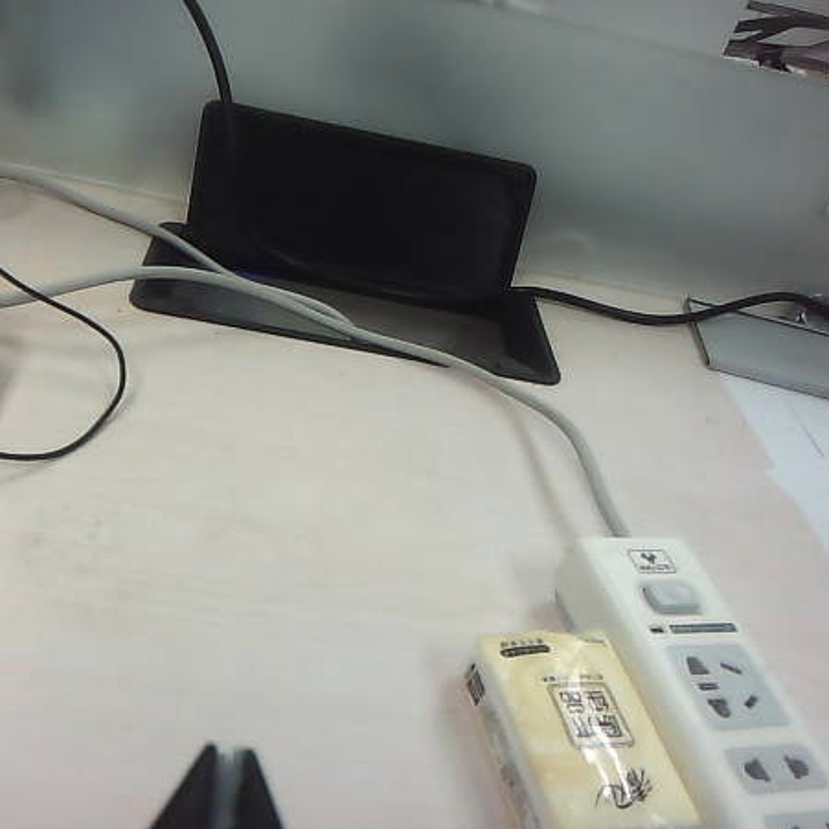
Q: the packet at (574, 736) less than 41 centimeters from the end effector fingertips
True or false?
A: true
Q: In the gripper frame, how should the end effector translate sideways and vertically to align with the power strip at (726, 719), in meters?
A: right 0.153 meters, down 0.150 meters
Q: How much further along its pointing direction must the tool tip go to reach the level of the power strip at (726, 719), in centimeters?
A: 14.3 centimeters
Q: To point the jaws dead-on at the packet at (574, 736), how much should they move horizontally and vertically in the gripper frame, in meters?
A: right 0.096 meters, down 0.146 meters
